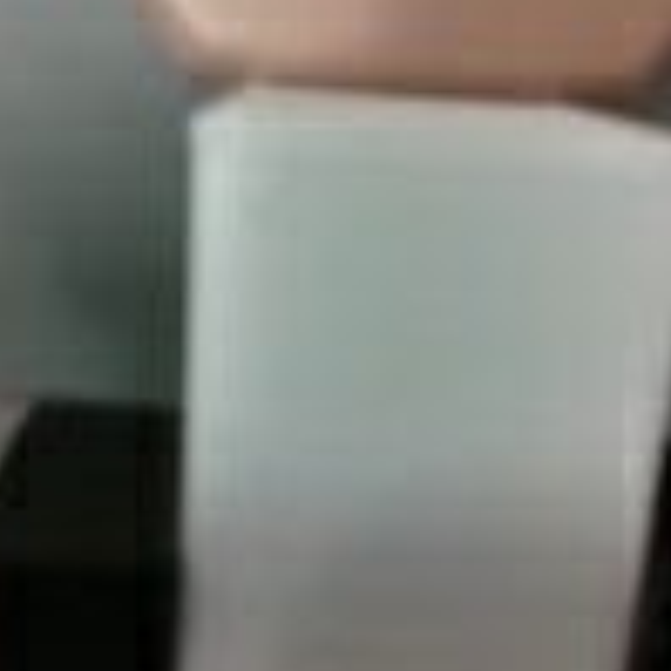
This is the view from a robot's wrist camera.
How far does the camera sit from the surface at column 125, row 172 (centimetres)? 9.8 cm
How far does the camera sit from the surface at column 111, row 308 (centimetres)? 10.2 cm
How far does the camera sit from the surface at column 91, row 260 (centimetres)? 10.0 cm
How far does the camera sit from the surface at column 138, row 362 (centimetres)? 10.3 cm
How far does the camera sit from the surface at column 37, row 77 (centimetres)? 9.6 cm
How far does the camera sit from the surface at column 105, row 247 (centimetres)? 10.0 cm
